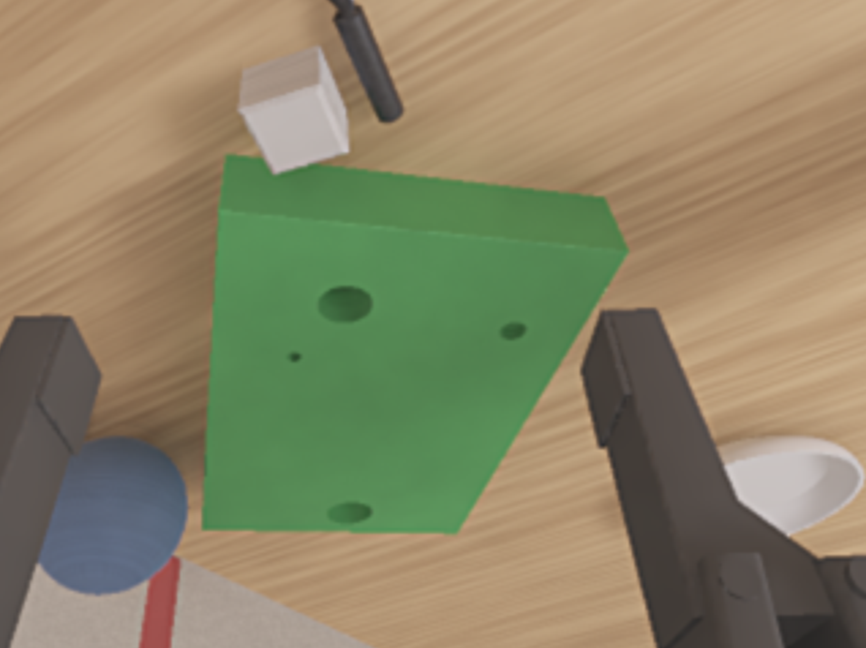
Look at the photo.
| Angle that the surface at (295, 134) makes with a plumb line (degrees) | 90 |
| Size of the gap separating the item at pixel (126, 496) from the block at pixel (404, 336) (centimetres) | 0.6 |
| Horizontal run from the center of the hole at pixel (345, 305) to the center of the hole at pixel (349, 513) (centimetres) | 15.2 |
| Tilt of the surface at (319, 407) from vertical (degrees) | 90 |
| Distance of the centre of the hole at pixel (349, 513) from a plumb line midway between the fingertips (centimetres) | 23.9 |
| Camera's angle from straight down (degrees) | 51 |
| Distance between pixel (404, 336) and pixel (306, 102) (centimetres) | 9.8 |
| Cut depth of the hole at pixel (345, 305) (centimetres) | 1.5 |
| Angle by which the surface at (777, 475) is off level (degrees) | 0 |
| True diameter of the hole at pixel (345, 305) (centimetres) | 1.9 |
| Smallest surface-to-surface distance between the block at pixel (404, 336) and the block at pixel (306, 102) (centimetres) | 1.1 |
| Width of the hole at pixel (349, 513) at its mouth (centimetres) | 2.3 |
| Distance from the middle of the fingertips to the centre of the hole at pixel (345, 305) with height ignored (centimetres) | 8.7 |
